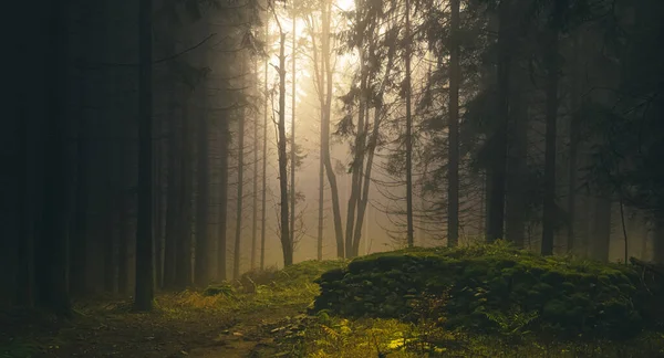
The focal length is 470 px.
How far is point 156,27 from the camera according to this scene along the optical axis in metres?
17.6

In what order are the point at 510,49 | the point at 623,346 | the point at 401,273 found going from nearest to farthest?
the point at 623,346
the point at 401,273
the point at 510,49

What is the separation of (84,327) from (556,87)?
14689mm

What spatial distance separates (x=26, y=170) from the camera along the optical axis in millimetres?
15492

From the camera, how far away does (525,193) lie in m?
16.7

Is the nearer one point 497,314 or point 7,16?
point 497,314

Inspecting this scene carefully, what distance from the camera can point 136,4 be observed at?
746 inches

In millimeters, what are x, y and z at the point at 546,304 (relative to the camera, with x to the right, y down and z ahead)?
(3564, 2091, 7820)

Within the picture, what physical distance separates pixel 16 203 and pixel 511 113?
19.2m

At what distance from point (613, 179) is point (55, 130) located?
11631mm

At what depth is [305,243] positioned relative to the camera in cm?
6662

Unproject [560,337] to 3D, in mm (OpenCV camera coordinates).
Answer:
(3542, 2461, 7281)

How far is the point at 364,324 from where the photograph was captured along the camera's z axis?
865 cm

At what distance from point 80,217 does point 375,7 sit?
1394 cm

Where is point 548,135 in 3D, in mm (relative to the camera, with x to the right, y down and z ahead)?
(6936, -1401, 15062)

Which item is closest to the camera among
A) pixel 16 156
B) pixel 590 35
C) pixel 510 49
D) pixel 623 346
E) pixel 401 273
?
pixel 623 346

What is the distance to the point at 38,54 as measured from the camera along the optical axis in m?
11.4

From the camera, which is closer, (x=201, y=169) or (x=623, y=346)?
(x=623, y=346)

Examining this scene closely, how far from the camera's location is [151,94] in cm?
1223

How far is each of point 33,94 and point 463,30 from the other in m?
13.0

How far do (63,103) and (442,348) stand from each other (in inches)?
354

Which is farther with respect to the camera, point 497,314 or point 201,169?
point 201,169

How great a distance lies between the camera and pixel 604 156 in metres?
9.30
